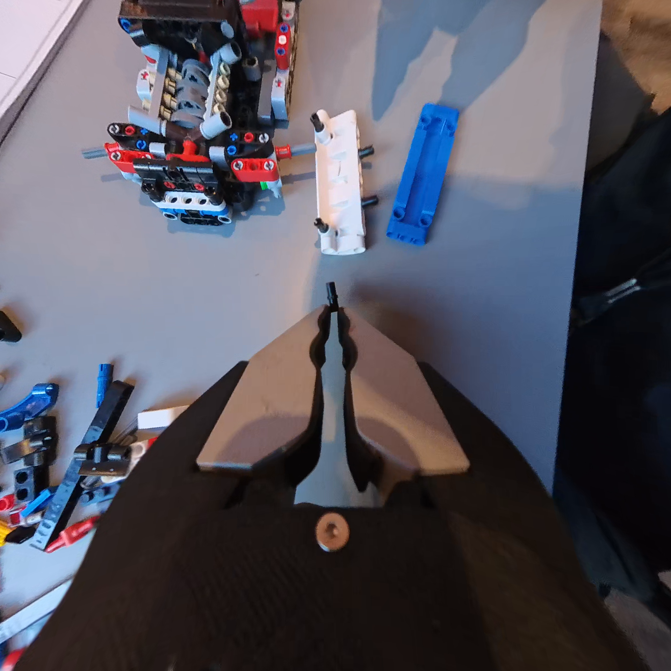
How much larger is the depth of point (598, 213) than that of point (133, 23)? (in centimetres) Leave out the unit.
6
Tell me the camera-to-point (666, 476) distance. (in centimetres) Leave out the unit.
16
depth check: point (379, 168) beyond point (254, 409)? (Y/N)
Y
